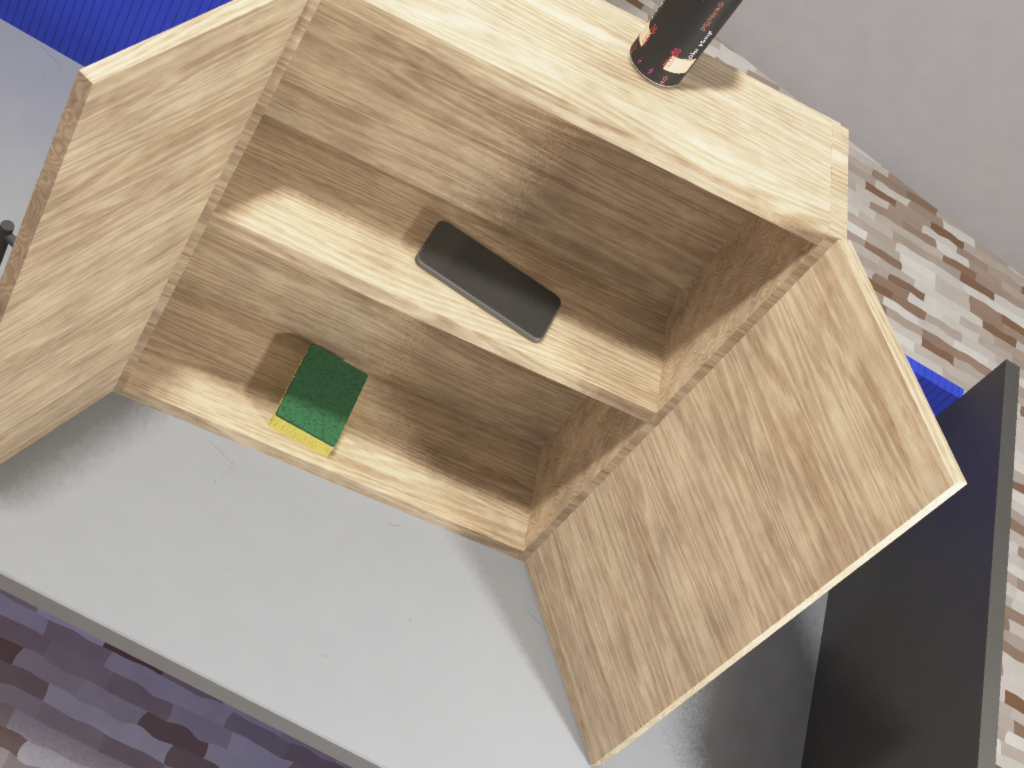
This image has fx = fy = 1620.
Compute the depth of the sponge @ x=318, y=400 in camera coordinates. approximately 1.77 m
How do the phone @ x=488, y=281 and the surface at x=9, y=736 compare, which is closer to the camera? the phone @ x=488, y=281
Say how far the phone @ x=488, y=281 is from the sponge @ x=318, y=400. approximately 0.29 m
